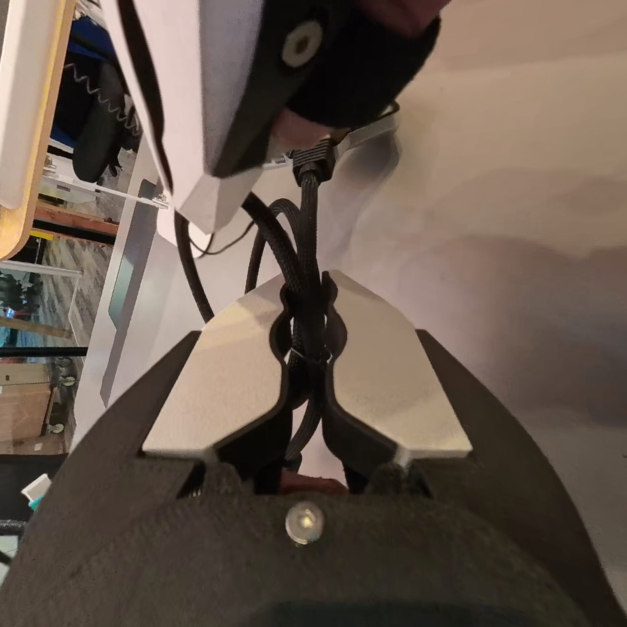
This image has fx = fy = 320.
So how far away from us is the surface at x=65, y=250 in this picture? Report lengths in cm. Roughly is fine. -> Around 434 centimeters.
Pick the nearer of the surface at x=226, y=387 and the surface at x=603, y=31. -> The surface at x=226, y=387.
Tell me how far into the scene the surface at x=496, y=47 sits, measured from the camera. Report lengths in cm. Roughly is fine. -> Around 17 centimeters.
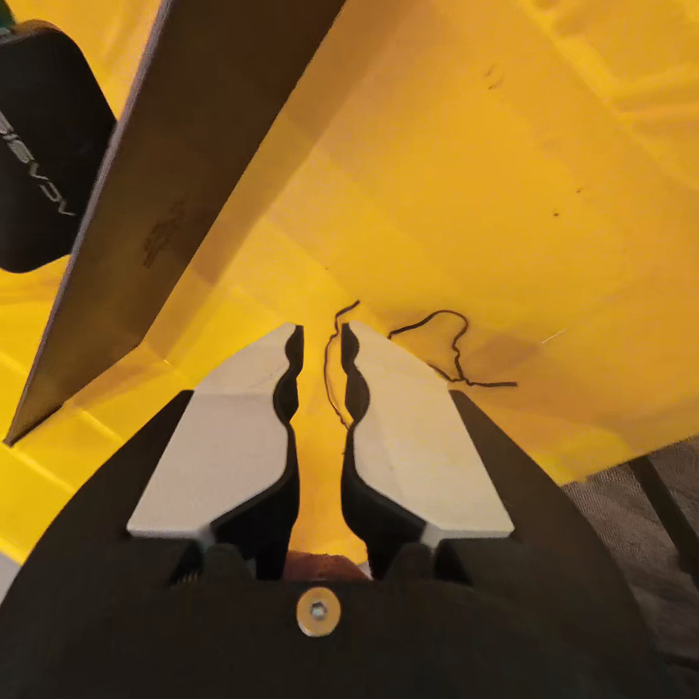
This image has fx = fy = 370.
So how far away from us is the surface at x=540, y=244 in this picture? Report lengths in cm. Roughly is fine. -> Around 13 centimeters.
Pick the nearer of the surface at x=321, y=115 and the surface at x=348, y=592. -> The surface at x=348, y=592.
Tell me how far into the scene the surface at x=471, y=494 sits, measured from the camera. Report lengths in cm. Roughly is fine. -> Around 7 centimeters.
